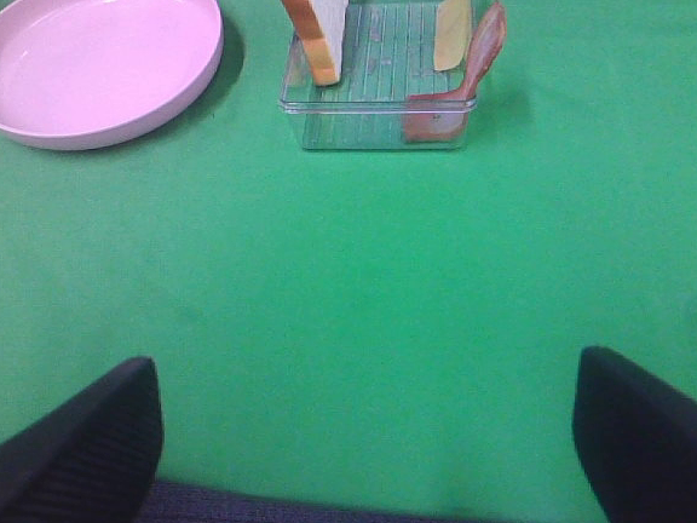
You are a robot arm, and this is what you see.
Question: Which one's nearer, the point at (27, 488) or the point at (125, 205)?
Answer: The point at (27, 488).

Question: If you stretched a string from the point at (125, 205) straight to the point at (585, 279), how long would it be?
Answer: About 30.8 centimeters.

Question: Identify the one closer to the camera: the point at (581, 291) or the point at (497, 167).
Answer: The point at (581, 291).

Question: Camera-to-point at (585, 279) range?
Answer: About 35.9 centimeters.

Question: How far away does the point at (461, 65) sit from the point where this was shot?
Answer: About 46.2 centimeters.

